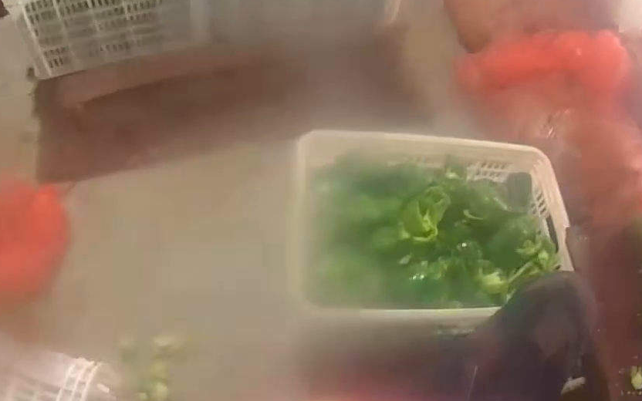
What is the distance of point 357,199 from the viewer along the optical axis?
30.77 inches

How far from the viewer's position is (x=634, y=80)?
0.969 meters

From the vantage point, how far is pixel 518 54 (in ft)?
3.643

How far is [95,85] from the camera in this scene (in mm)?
1078

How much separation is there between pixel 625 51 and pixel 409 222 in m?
0.842

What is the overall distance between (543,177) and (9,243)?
1185 mm

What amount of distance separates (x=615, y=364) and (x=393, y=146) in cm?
52.0

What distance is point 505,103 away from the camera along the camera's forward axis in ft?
3.345

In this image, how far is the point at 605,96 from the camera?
3.112ft

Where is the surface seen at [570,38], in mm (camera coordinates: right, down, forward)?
(678, -439, 1100)

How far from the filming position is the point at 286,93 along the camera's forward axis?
111.4 centimetres

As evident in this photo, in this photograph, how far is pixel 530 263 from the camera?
0.807 metres

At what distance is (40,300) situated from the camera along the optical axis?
0.907 meters

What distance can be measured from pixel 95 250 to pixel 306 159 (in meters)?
0.548

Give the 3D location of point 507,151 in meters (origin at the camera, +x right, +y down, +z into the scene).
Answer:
(0.380, -0.101, 0.911)

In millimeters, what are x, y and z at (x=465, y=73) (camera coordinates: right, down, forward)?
(368, -321, 1132)

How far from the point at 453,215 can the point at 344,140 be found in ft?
0.745
